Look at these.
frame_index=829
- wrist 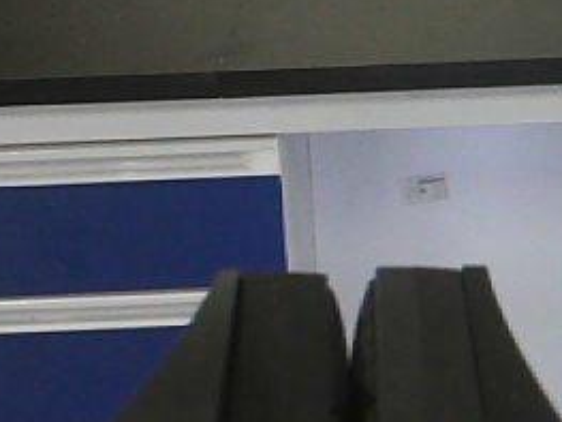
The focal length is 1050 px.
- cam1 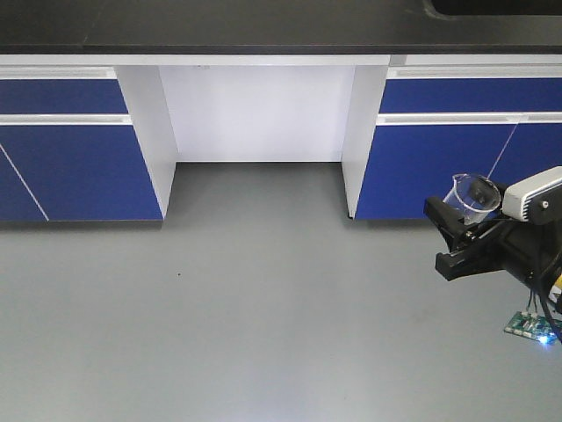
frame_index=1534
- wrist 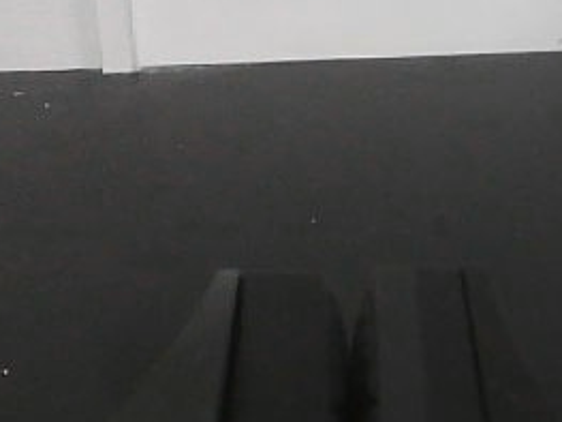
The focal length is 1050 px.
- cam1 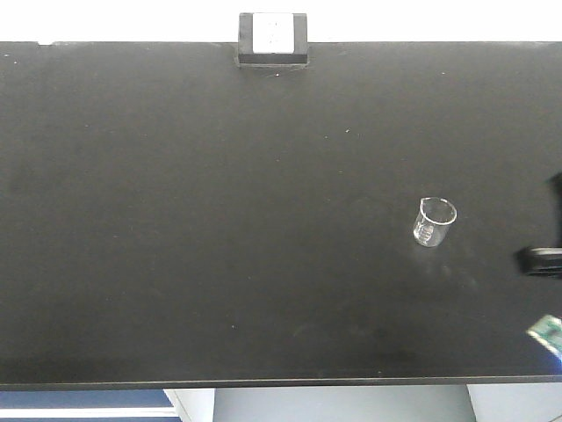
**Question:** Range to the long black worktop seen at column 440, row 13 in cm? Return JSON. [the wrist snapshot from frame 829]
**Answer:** {"answer_cm": 95.0}

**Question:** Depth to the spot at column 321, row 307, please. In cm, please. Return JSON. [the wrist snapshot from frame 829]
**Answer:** {"answer_cm": 11.1}

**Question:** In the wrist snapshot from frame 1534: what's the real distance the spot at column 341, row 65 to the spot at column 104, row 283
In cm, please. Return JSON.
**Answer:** {"answer_cm": 34.2}

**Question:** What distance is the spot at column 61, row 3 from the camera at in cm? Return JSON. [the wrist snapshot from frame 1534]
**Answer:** {"answer_cm": 81.9}

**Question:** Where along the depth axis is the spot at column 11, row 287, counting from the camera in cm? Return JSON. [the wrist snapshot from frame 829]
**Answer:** {"answer_cm": 97.8}

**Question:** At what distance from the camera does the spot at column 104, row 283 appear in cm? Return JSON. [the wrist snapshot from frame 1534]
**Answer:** {"answer_cm": 52.6}

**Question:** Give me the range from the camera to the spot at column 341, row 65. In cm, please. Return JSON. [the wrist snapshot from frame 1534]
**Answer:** {"answer_cm": 80.7}

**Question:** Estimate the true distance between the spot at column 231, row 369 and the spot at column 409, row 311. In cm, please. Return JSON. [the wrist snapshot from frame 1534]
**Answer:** {"answer_cm": 1.9}

